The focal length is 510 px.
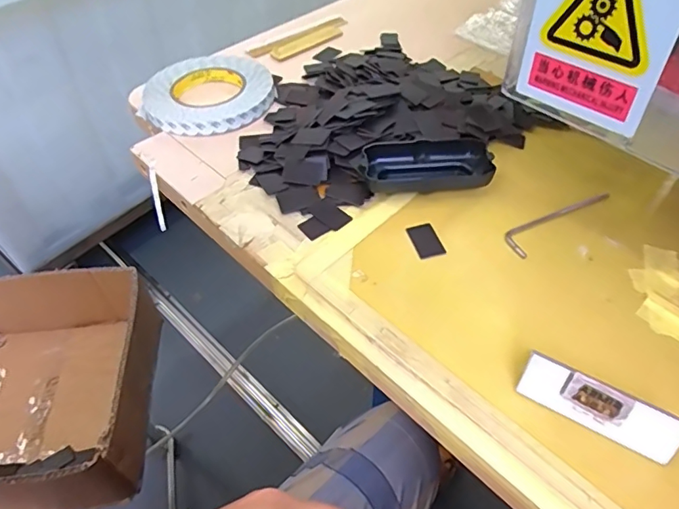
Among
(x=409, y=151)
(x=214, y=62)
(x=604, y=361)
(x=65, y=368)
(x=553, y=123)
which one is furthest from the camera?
(x=65, y=368)

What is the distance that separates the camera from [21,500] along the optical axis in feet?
1.664

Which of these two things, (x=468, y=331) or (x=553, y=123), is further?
(x=553, y=123)

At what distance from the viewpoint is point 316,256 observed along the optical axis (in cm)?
40.9

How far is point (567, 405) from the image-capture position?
12.28 inches

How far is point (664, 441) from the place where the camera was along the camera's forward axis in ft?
0.951

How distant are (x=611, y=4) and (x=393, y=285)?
0.223m

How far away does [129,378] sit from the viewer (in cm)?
57.2

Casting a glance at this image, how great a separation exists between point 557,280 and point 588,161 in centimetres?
15.5

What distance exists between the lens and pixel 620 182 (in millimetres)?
458

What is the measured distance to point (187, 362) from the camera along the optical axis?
124.1cm

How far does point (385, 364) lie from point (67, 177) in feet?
3.762

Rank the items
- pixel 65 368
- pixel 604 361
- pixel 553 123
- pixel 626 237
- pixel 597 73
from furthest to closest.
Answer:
pixel 65 368 → pixel 553 123 → pixel 626 237 → pixel 604 361 → pixel 597 73

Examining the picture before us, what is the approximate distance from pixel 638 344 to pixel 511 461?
0.134 meters

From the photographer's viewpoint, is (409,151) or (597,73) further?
(409,151)

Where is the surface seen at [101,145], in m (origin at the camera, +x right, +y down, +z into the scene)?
(-0.586, -0.269, 1.247)

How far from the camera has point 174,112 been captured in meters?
0.544

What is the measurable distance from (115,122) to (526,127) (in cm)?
104.1

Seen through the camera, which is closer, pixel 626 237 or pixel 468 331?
pixel 468 331

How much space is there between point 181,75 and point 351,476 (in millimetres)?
483

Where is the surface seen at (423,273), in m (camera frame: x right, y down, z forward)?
(0.066, 0.015, 0.398)

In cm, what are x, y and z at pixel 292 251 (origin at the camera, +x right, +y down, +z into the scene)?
(-3.9, -0.2, 42.2)

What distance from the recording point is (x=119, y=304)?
706mm
